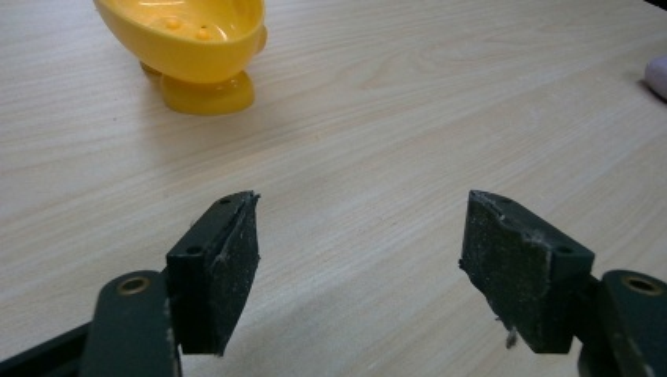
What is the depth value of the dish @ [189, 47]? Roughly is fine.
0.14 metres
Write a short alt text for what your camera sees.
A robot gripper above a pale wood-grain surface, with a glossy yellow footed container near the top edge.
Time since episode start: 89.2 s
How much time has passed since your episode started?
89.2 s
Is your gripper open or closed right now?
It's open
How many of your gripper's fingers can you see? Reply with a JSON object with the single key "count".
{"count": 2}
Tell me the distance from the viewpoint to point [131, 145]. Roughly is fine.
0.17 metres
